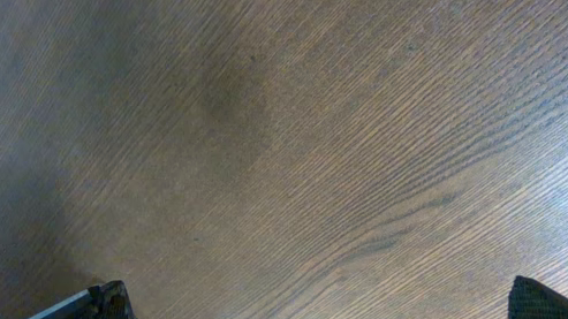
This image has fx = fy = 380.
Find the distance between the spot at (552, 8) and the camera. Answer in a sentence. Answer: The spot at (552, 8) has a depth from the camera of 198 mm.
Need depth of the spot at (168, 206) from the camera. Answer in a sentence. Answer: The camera sees the spot at (168, 206) at a depth of 309 mm.
At what distance from the camera does the spot at (389, 175) appear? Answer in a sentence. Answer: Looking through the camera, the spot at (389, 175) is about 245 mm away.
what is distance of the spot at (309, 80) to the camera
Answer in a sentence. Answer: The camera sees the spot at (309, 80) at a depth of 252 mm.
the spot at (168, 276) further from lens than the spot at (555, 60)
Return a boolean. Answer: true
Estimate depth: the spot at (236, 167). Tell me briefly. Answer: The depth of the spot at (236, 167) is 282 mm.
The spot at (555, 60) from the spot at (309, 80), distance? Answer in a sentence. Answer: The segment joining the spot at (555, 60) and the spot at (309, 80) has a length of 146 mm.
